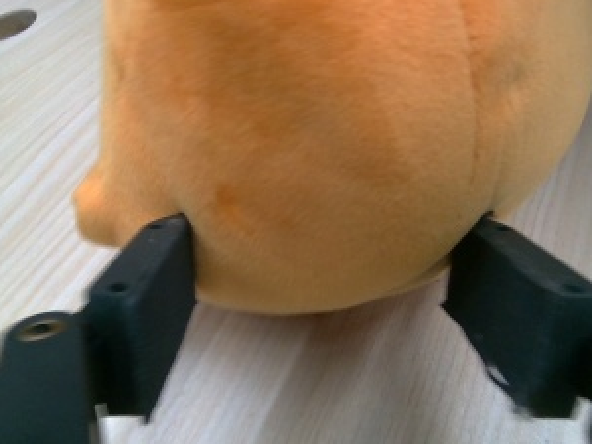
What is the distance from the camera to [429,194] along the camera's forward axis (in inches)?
3.05

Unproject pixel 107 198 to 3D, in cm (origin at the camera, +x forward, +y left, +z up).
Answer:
(9.9, 4.4, 0.6)

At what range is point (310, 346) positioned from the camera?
136 mm

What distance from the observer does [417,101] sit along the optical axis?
7.1 centimetres

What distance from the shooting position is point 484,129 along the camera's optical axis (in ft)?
0.249

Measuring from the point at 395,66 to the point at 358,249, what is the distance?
34 mm

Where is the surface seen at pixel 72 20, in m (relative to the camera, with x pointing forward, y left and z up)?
(0.309, 0.164, 0.148)

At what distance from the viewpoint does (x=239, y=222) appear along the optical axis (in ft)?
0.274

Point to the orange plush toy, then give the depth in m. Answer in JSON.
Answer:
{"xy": [314, 135], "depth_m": 0.074}

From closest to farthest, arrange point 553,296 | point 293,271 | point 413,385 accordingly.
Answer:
point 553,296, point 293,271, point 413,385

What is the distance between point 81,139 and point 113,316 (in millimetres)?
184

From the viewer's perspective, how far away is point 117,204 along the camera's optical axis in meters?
0.098

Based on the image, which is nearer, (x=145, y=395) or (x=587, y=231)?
(x=145, y=395)

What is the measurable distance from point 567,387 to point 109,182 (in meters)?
0.098

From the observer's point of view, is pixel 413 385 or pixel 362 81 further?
pixel 413 385

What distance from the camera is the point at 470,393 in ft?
0.395

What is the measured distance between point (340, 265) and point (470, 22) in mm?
48

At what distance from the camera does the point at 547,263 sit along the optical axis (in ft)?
0.243
